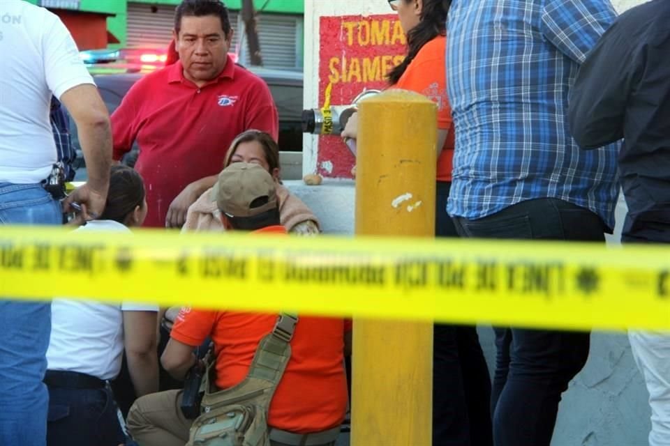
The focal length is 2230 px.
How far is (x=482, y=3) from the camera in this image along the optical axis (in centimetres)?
659

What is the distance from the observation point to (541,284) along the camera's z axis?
395 centimetres

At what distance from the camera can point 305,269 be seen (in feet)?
13.6

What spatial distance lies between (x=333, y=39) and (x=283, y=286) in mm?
6256

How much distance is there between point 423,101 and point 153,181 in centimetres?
446

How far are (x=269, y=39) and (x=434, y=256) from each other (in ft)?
136

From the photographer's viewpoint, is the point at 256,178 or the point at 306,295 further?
the point at 256,178

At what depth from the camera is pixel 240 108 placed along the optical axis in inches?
380

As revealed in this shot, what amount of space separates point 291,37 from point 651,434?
40.2 metres

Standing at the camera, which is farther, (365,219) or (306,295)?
(365,219)

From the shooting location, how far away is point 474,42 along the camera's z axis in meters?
6.57

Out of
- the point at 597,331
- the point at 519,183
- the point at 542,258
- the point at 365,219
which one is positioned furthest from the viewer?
the point at 597,331

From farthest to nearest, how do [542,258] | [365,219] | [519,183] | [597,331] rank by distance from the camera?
[597,331] > [519,183] > [365,219] > [542,258]

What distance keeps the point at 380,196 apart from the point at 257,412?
1.85m

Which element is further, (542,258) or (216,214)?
(216,214)

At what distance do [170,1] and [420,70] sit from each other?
37581 mm

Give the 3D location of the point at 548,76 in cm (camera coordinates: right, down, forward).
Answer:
(61, -42, 639)

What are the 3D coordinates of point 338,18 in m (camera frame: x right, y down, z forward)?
(0.01, -0.95, 10.28)

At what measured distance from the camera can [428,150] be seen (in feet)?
17.2

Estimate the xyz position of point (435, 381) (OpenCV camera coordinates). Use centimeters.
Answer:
(33, 53, 743)

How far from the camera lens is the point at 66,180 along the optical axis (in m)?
7.42

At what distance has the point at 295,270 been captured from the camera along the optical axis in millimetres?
4152

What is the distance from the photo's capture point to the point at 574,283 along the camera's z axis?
3936 millimetres
